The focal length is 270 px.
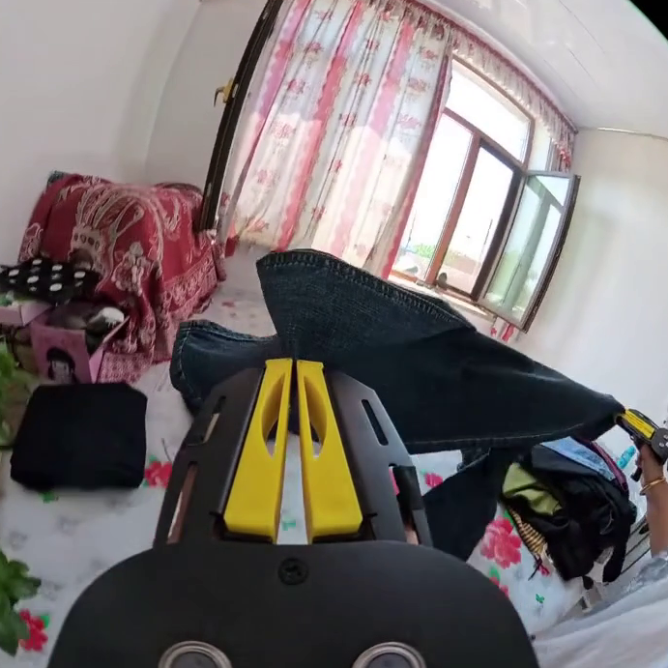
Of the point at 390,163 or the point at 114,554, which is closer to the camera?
the point at 114,554

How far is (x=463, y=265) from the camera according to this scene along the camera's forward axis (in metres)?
2.475

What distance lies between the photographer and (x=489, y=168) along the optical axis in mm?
2071

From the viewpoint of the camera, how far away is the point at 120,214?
65.5cm

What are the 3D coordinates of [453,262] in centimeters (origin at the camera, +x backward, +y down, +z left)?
(-243.0, -68.4, -114.0)

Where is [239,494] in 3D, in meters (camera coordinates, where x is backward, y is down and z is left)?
(-0.060, 0.042, 0.024)

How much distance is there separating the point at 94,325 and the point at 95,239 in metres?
0.334

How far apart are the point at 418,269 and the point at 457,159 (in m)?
1.034

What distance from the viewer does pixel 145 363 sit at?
29.82 inches

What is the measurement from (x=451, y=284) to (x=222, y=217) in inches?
82.82

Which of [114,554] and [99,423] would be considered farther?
[99,423]

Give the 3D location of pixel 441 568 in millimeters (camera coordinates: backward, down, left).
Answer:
(-43, 50, -26)

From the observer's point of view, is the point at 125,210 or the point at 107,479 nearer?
the point at 107,479

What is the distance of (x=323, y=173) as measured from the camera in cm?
156.3

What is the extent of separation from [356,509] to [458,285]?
284.9 centimetres

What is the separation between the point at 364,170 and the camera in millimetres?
1617

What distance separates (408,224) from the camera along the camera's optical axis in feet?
6.906

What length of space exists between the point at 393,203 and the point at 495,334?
165.4 cm

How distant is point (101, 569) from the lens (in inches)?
8.76

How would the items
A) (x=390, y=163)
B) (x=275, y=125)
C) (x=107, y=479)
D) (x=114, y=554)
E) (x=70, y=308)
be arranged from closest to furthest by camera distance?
(x=114, y=554) → (x=107, y=479) → (x=70, y=308) → (x=275, y=125) → (x=390, y=163)

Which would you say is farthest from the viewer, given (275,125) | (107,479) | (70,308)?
(275,125)

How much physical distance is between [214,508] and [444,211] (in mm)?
2556

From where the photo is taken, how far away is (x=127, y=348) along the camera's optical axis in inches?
26.82
